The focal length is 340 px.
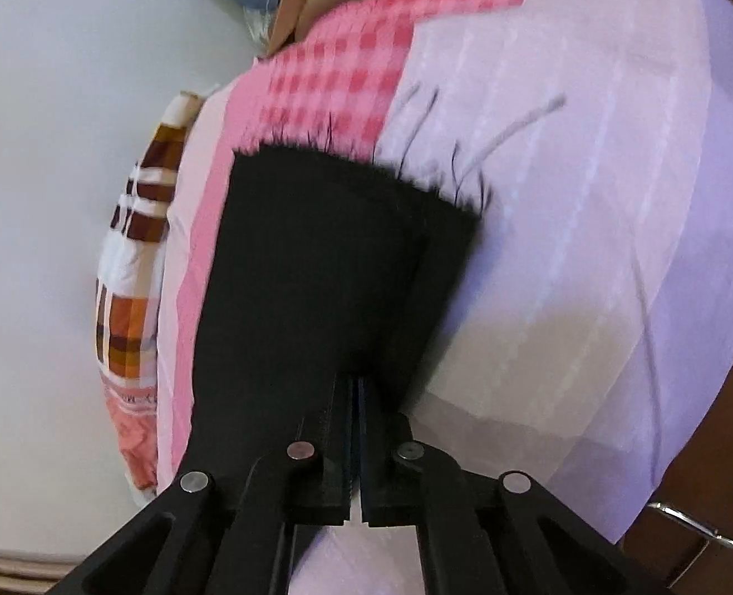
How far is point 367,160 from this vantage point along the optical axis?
0.132 meters

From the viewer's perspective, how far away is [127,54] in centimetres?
39.2

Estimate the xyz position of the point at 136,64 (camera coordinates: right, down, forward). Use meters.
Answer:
(-0.422, -0.431, 0.414)

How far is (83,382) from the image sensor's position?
593 millimetres

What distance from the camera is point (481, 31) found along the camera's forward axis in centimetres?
9.2

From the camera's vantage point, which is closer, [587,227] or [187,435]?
[587,227]

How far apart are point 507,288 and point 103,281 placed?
2.176 ft

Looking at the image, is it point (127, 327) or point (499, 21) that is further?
point (127, 327)

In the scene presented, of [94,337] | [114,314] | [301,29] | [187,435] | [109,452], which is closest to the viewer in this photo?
[301,29]

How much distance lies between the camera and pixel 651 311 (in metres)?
0.062

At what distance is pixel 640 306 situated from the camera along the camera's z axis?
6.4 cm

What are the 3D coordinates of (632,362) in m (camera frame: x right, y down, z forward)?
(0.066, 0.016, 0.065)

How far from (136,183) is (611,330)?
0.613m

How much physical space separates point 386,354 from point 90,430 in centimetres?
96.4

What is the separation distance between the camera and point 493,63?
90mm

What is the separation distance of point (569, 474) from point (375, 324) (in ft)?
0.263

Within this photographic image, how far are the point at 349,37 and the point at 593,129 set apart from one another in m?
0.141

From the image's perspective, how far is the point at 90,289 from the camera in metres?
0.542

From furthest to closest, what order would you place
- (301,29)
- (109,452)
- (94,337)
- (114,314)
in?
(109,452) → (94,337) → (114,314) → (301,29)

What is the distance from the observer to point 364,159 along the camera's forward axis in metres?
0.134

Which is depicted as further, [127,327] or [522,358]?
[127,327]

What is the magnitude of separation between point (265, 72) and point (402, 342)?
249 millimetres

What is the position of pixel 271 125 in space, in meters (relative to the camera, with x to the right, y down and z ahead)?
(-0.066, -0.119, 0.211)
